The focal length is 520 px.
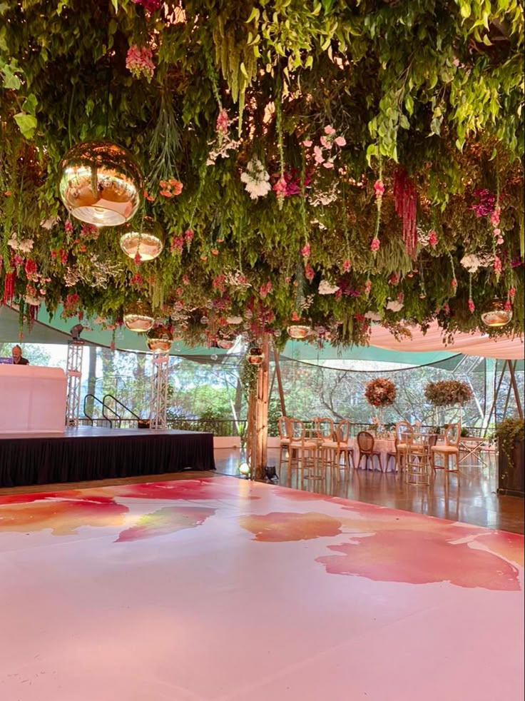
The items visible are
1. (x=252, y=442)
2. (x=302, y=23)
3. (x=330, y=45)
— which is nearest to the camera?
(x=302, y=23)

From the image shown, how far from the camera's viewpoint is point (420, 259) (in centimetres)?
579

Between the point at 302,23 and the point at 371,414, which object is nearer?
the point at 302,23

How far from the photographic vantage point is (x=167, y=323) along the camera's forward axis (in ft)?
28.9

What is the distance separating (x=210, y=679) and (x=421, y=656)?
3.49 feet

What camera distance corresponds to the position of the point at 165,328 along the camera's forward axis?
7.15m

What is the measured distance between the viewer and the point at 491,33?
7.63 ft

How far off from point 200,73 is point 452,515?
561 centimetres

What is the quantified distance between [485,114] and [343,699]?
2749mm

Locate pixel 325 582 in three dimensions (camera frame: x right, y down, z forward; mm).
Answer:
(453, 1661, 3701)

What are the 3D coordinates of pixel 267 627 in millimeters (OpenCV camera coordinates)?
(30, 1574, 2930)

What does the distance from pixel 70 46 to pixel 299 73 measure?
43.9 inches

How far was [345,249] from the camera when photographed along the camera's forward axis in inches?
193

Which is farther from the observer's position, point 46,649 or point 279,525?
point 279,525

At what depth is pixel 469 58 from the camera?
2.32 meters

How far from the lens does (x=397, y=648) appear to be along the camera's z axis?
2695 mm

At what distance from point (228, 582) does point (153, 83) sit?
3269mm

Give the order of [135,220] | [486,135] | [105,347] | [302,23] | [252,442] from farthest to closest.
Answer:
[105,347] > [252,442] > [135,220] > [486,135] > [302,23]

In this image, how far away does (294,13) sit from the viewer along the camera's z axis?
201cm

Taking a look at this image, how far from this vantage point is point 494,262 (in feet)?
16.0

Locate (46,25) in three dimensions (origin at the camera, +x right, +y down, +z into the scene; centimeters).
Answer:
(-92, -139, 221)

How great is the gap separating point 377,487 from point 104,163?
731 centimetres

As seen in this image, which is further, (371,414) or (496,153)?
(371,414)
